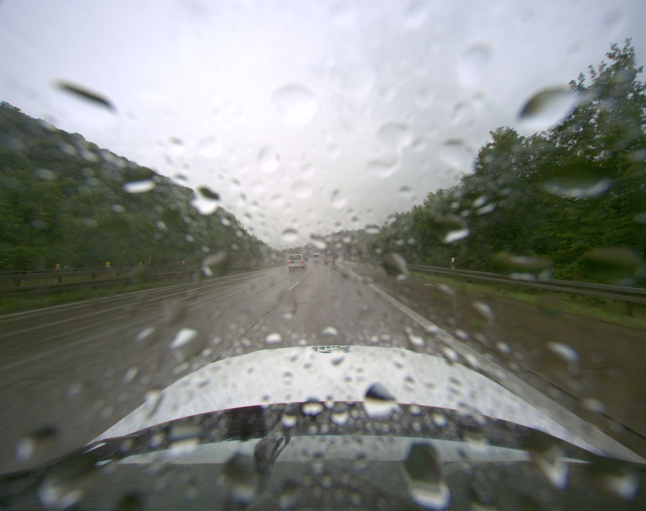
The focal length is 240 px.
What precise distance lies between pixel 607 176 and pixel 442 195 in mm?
12792

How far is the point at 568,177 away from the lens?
38.9 feet

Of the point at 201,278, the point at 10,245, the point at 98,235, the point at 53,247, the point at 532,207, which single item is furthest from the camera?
the point at 98,235

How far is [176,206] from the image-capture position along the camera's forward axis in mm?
60631

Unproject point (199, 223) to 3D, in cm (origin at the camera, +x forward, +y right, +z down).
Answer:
(7207, -3817, -900)

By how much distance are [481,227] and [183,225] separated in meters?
66.5

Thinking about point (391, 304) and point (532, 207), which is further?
point (532, 207)

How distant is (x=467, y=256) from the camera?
62.9 feet

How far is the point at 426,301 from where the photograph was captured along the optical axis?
26.0ft

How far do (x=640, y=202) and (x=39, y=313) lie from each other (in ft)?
71.7

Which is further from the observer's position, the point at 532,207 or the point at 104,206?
the point at 104,206

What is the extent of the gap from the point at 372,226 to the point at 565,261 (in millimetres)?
57099

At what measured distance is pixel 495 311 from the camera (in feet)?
20.8

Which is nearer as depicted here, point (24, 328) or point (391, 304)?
point (391, 304)

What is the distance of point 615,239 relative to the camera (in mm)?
8908

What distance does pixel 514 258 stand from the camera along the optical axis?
15.1 m

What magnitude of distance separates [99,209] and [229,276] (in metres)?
35.4

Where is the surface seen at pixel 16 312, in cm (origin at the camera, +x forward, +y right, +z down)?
(778, -1002, 185)

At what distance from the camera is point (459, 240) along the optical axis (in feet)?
62.6

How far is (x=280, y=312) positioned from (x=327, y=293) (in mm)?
3479

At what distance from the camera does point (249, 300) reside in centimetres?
911

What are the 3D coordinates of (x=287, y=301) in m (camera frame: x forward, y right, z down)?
(8.63, -1.44, 1.66)

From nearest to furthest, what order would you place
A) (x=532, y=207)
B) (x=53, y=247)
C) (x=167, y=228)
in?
(x=532, y=207), (x=53, y=247), (x=167, y=228)
